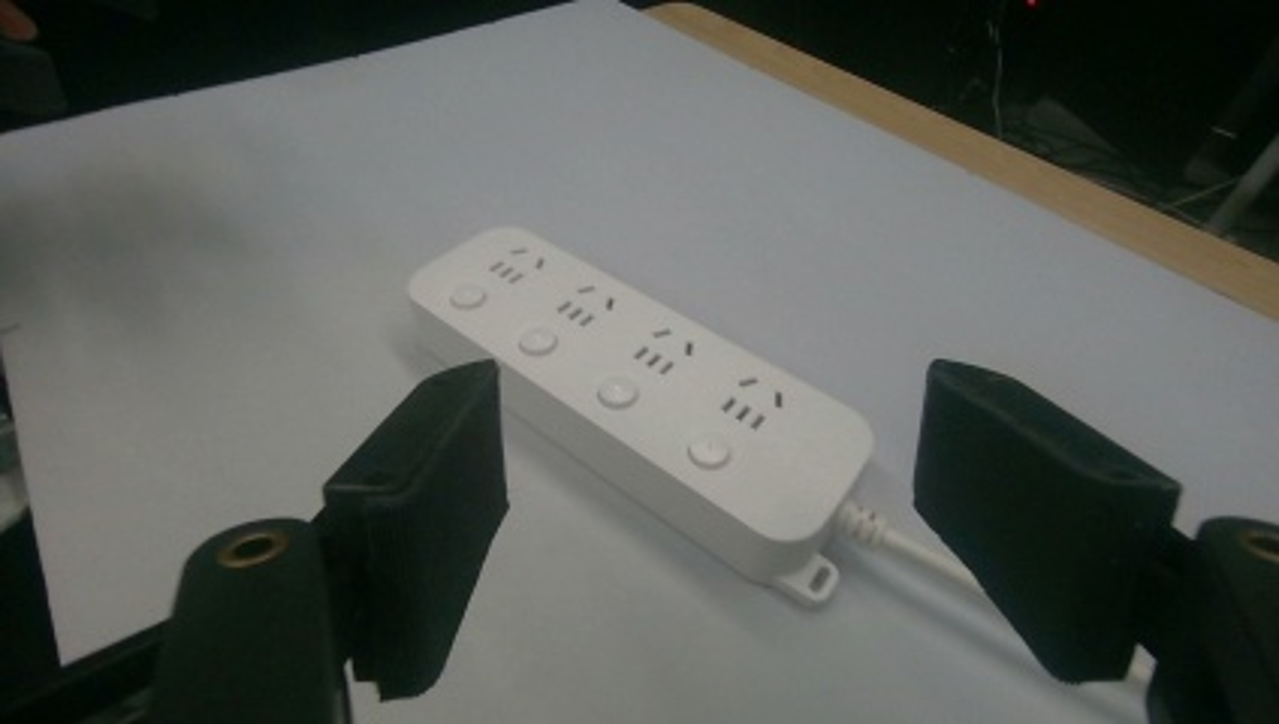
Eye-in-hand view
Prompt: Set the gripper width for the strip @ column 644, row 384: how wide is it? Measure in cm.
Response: Edge to edge, the strip @ column 644, row 384 spans 7.4 cm.

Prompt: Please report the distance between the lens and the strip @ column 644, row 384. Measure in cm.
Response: The camera is separated from the strip @ column 644, row 384 by 25.3 cm.

